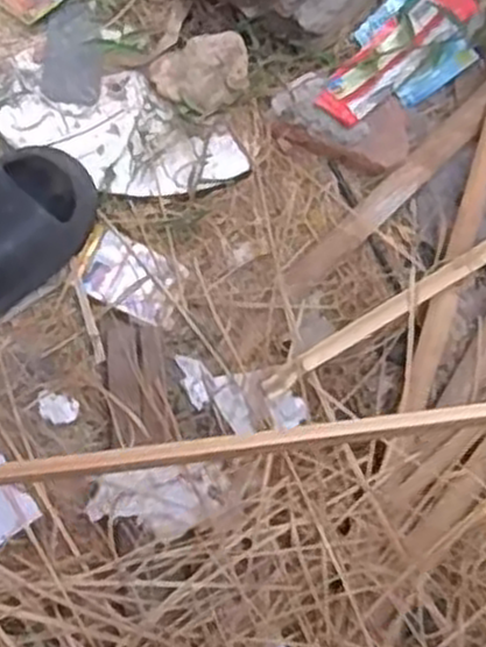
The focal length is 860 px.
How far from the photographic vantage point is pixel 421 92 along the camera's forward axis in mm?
885

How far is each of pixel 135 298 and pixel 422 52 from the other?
1.245 ft

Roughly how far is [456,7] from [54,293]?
50.0 centimetres

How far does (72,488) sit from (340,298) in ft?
1.00

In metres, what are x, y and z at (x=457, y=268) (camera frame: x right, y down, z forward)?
(0.186, -0.050, 0.774)

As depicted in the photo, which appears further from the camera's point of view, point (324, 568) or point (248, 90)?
point (248, 90)

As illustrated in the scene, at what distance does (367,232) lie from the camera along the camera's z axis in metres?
0.84

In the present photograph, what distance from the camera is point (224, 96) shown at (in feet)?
2.79

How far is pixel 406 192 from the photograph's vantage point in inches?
33.39

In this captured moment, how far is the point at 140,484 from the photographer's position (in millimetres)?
764

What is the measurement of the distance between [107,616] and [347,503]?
0.23m

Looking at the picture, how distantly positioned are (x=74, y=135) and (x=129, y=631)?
18.36 inches

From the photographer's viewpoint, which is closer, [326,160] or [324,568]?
[324,568]

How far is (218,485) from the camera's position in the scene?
769 millimetres

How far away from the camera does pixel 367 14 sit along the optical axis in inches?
34.45

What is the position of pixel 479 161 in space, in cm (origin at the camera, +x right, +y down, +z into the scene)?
(22.3, -15.6, 83.4)

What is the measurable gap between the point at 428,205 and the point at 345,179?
0.276 ft

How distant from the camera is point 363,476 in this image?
30.82 inches

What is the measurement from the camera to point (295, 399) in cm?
81.2

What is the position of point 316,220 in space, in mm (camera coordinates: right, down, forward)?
(71, -102, 851)
